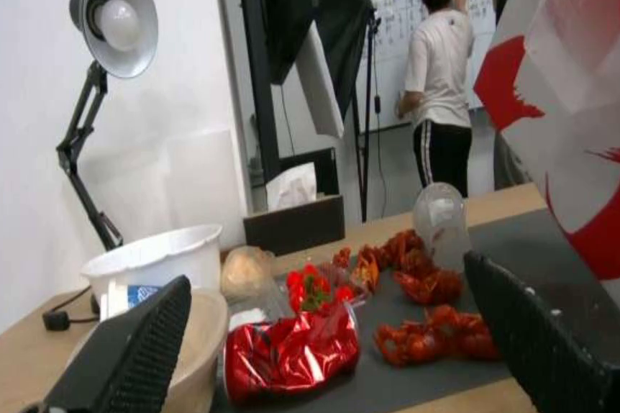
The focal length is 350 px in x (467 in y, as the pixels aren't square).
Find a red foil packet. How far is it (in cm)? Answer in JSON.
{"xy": [288, 356], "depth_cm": 33.5}
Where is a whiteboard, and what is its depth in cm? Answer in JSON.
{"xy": [403, 5], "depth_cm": 248.3}
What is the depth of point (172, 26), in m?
0.79
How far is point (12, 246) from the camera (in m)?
0.81
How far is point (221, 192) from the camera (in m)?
0.82
